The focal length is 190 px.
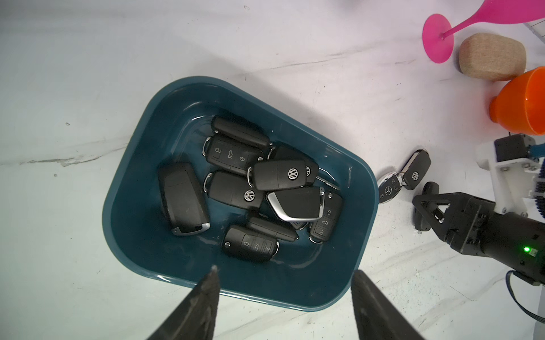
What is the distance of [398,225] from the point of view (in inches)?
12.63

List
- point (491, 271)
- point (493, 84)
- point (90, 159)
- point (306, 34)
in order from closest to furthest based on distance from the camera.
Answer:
point (90, 159) → point (306, 34) → point (493, 84) → point (491, 271)

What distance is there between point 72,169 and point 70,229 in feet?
0.179

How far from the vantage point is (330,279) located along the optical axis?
22.9cm

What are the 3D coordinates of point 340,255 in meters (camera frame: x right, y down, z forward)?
(0.073, 0.098, 0.237)

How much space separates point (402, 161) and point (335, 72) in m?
0.175

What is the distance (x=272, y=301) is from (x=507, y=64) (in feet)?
1.711

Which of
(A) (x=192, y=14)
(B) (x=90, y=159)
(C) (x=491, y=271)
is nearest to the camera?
(B) (x=90, y=159)

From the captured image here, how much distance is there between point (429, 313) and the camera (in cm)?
35.9

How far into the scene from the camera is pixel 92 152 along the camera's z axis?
0.611ft

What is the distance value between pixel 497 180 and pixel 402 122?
13.3cm

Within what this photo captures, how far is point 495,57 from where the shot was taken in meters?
0.322

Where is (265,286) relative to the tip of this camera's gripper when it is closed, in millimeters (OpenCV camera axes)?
(-17, 65, 107)

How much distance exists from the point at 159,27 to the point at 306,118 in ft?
0.614

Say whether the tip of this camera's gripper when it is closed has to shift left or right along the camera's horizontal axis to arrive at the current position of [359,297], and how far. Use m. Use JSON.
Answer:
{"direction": "right", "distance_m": 0.032}

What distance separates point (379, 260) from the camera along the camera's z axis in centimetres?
31.2

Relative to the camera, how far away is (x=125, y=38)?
189mm

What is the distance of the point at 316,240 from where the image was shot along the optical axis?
0.260 m

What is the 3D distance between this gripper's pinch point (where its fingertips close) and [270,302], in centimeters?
11.7

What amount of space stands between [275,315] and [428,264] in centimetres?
29.4

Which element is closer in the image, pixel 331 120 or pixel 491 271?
pixel 331 120

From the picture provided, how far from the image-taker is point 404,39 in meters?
0.300

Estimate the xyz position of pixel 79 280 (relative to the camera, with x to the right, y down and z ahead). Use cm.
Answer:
(-20.2, 10.2, 19.0)

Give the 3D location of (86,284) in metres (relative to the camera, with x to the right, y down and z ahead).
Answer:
(-0.196, 0.107, 0.192)

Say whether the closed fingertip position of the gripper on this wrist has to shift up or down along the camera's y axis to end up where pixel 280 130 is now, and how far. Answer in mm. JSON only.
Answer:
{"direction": "up", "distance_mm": 91}

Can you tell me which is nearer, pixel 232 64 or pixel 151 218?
pixel 151 218

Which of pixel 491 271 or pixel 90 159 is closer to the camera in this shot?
pixel 90 159
